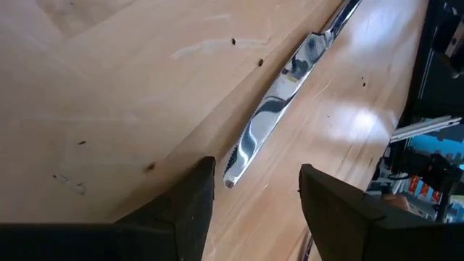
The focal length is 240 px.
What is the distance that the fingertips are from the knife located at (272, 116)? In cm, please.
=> 3.1 cm in a straight line.
